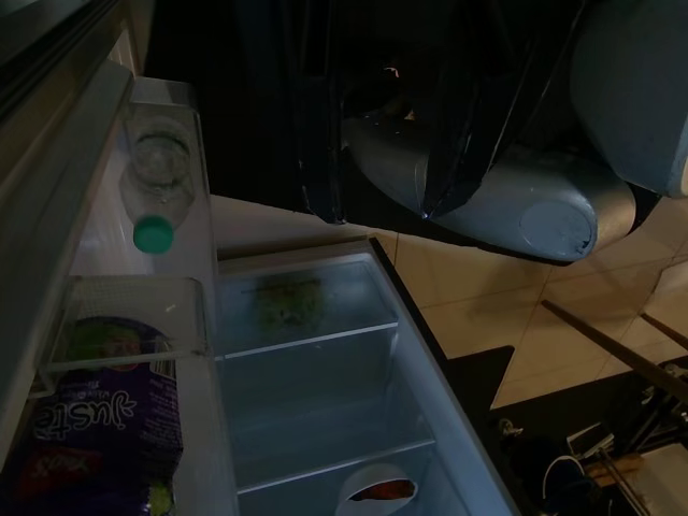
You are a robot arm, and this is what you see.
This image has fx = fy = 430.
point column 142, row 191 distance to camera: 44.0 centimetres
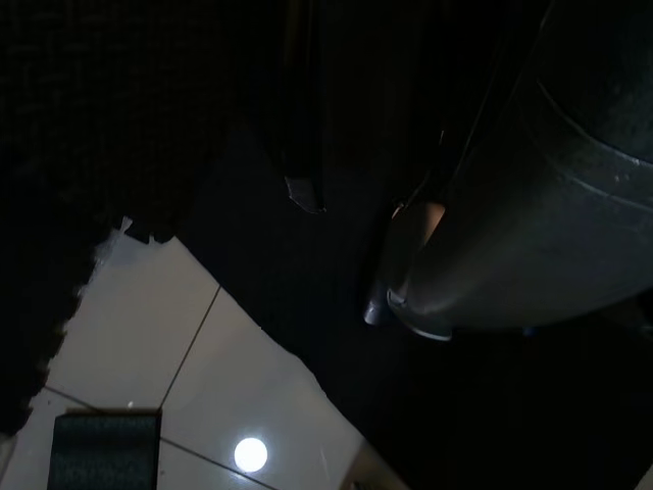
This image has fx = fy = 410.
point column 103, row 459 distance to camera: 52.9 centimetres
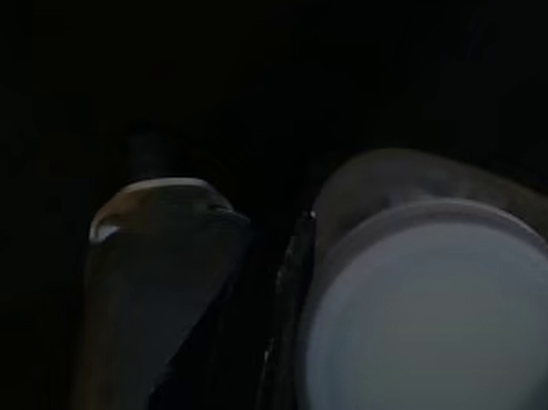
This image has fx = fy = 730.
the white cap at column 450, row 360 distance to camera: 8.2 centimetres
